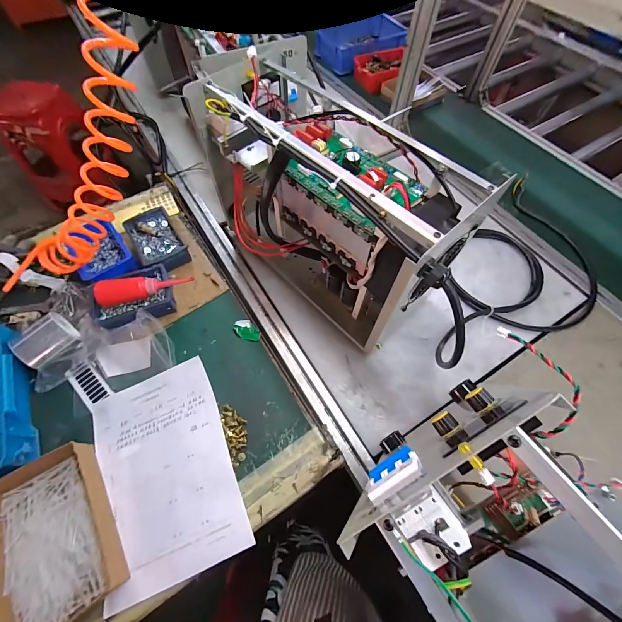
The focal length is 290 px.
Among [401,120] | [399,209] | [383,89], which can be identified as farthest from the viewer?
[383,89]

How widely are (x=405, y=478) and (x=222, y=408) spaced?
1.109 feet

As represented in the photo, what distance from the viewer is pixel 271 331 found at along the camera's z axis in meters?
0.603

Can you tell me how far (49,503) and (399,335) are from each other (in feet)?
2.078

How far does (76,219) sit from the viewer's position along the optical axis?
511mm

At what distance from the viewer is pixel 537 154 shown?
882 mm

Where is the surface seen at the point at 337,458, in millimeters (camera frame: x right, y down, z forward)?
(45, 248, 494)

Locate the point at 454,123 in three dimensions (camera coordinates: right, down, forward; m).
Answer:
(0.478, -0.626, 0.984)

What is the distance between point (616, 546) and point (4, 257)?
38.17 inches

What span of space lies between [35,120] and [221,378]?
1.875 meters

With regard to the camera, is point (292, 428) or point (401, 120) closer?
point (292, 428)

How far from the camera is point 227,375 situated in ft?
1.768

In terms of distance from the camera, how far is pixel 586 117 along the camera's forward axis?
1130mm

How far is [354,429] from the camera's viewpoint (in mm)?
524

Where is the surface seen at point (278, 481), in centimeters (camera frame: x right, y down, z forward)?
(-5.2, 26.9, 46.6)

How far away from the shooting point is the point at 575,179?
32.01 inches

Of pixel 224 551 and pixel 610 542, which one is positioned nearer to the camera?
pixel 610 542

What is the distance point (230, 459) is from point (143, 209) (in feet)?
2.028

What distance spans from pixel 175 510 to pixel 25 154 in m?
2.158

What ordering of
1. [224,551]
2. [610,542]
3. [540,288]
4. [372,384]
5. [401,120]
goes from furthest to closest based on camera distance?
[401,120], [540,288], [372,384], [224,551], [610,542]

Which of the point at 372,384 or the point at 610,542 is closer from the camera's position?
the point at 610,542

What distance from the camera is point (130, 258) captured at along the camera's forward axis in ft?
2.007

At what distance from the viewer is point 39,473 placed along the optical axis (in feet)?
1.506
